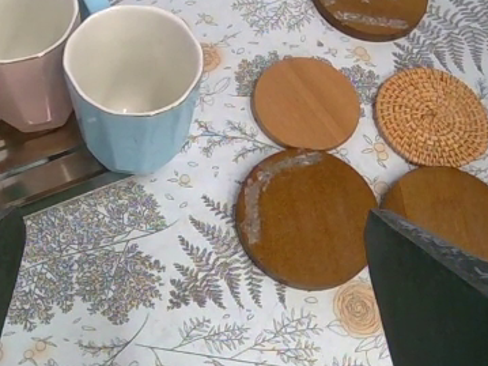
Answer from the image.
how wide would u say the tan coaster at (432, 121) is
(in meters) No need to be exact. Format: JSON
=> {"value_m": 0.10}
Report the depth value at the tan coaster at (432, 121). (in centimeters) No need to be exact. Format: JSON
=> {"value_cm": 49}
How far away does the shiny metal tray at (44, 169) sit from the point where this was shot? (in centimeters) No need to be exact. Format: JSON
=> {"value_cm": 44}
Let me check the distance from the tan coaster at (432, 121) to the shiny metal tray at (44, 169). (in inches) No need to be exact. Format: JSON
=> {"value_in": 13}
